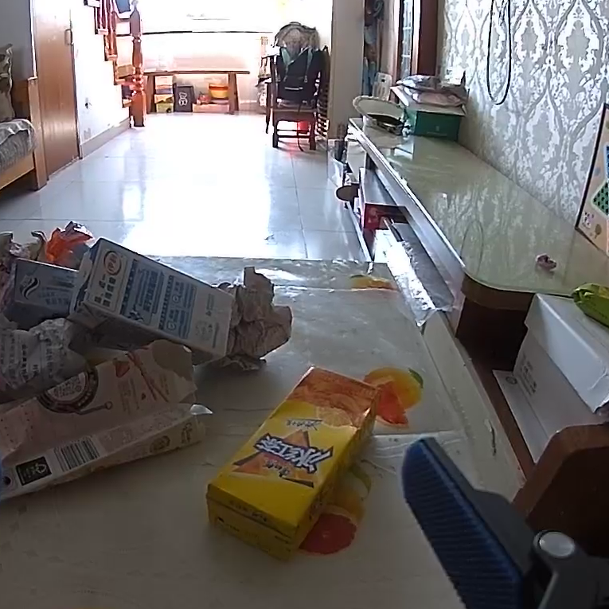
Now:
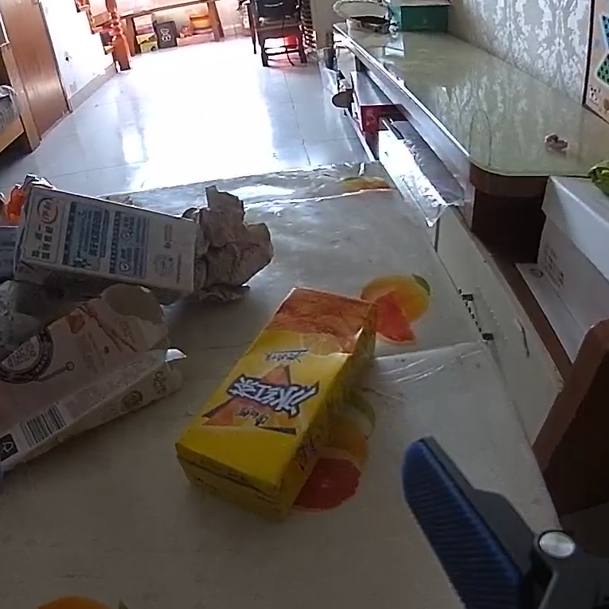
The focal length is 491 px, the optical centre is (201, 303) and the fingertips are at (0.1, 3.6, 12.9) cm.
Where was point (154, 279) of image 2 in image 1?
[194, 341]
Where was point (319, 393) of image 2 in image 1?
[333, 457]
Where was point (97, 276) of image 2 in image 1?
[147, 330]
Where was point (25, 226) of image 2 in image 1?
[89, 273]
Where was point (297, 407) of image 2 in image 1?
[314, 466]
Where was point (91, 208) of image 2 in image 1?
[149, 268]
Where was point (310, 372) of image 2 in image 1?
[325, 439]
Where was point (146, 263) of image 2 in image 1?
[189, 326]
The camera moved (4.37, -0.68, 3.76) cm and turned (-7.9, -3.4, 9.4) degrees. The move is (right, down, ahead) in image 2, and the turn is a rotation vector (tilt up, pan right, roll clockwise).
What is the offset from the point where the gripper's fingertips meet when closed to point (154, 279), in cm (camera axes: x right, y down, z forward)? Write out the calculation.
Same point in image 1: (194, 341)
Lens distortion: small
Without the rotation = (194, 341) rotated by (7.9, 3.4, -9.4) degrees = (224, 272)
Shift in x = 224 - 154 = 70 px
Pixels from centre = 224 - 201 = 23 px
Depth = (focal length * move right - pixels from centre * move ahead) / shift = (491 * 4.37 - 23 * 3.76) / 70 = (2145.67 - 86.48) / 70 = 2059.19 / 70 = 29.4 cm
Right of the camera = (x - centre x) * depth / focal length = (154 - 201) * 29.4 / 491 = -2.8 cm
Down from the camera = (y - centre y) * depth / focal length = (279 - 303) * 29.4 / 491 = -1.4 cm
Offset = (right, down, depth) - fingertips = (-2.8, -1.4, 29.4) - (0.1, 3.6, 12.9) = (-2.9, -5.0, 16.5) cm
Is that point where the fingertips would close? no
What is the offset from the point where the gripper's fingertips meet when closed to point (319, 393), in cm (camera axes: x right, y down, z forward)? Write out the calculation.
Same point in image 1: (333, 457)
Lens distortion: too large to triangulate
Depth ~ 22.7 cm
Right of the camera ~ 5.6 cm
Down from the camera ~ 4.3 cm
Offset = (right, down, depth) - fingertips = (5.6, 4.3, 22.7) - (0.1, 3.6, 12.9) = (5.5, 0.7, 9.8) cm
Is that point where the fingertips would close? no
